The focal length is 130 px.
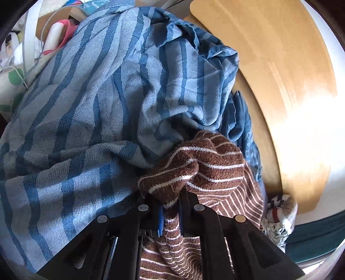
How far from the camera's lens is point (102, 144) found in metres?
0.100

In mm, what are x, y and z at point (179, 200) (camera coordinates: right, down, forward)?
(7, 40, 91)

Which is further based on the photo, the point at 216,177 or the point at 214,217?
the point at 216,177

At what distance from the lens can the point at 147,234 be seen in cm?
6.5

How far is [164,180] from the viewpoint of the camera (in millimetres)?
94

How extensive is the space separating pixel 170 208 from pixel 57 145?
10.9 cm

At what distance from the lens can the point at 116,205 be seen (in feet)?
0.330

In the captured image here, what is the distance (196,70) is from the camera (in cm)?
16.7

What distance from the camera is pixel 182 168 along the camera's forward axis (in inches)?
3.94

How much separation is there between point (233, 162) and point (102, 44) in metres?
0.180

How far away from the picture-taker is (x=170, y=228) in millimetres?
94

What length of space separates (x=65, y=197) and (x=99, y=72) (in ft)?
0.380

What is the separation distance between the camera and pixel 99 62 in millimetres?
101

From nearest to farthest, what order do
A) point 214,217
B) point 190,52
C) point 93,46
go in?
1. point 214,217
2. point 93,46
3. point 190,52

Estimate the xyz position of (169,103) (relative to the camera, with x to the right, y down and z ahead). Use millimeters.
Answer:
(-1, -46, 142)

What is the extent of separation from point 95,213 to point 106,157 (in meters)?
0.049

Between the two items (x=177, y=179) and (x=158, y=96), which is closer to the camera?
(x=177, y=179)
